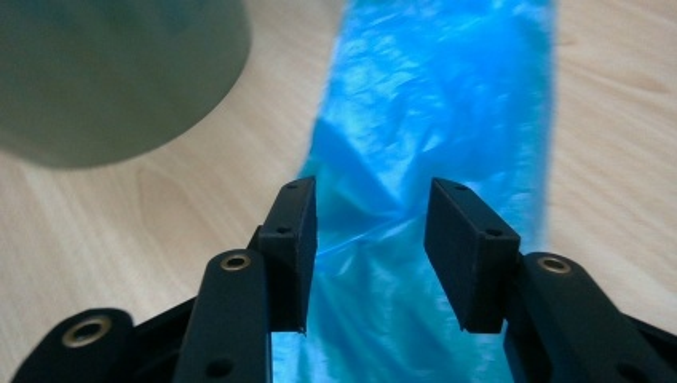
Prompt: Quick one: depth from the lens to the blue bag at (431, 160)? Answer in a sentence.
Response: The depth at the blue bag at (431, 160) is 163 mm.

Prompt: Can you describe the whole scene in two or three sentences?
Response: Two black gripper fingers reach in from the bottom of the view, with a crinkled, translucent blue plastic item lying beyond them. The surface underneath has a pale wood grain. Part of a grey-green object with a rounded edge is visible in the upper left corner.

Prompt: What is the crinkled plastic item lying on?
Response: It is lying on a light wood-grain surface.

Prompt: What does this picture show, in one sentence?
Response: A black two-fingered gripper is held over a shiny, crinkled blue sheet of thin plastic on a light wood-grain surface.

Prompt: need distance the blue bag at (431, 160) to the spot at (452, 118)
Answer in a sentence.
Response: The segment joining the blue bag at (431, 160) and the spot at (452, 118) has a length of 27 mm.

